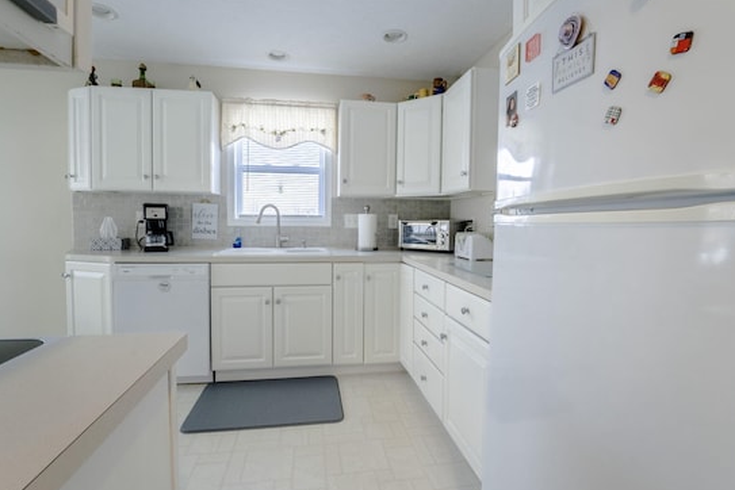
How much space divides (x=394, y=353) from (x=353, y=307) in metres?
0.46

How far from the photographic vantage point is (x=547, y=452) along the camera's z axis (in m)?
0.81

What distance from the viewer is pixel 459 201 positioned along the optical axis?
9.70 ft

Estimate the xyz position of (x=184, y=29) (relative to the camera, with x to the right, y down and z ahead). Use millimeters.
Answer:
(-1210, -1428, 2279)

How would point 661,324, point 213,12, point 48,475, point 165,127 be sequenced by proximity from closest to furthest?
point 48,475, point 661,324, point 213,12, point 165,127

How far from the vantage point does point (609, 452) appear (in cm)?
65

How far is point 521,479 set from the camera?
0.91 metres

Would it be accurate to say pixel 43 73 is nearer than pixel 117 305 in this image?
No

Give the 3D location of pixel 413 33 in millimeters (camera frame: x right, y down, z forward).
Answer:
(304, -1410, 2317)

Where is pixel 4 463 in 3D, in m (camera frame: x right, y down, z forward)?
(-0.40, 0.24, 0.39)

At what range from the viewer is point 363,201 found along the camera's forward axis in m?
3.09

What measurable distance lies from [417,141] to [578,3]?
6.52 ft

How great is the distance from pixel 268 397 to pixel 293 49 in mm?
2421

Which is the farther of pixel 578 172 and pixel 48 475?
pixel 578 172

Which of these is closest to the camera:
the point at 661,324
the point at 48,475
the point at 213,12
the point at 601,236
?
the point at 48,475

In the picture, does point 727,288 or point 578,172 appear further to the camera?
point 578,172

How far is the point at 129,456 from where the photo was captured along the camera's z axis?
0.63 metres

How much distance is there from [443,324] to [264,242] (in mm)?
1779

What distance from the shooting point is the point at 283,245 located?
9.76ft

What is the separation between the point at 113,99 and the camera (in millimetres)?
2468

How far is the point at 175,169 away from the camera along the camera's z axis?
258cm

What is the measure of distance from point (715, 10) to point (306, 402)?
2.34 meters

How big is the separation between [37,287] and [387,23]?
3.29 metres
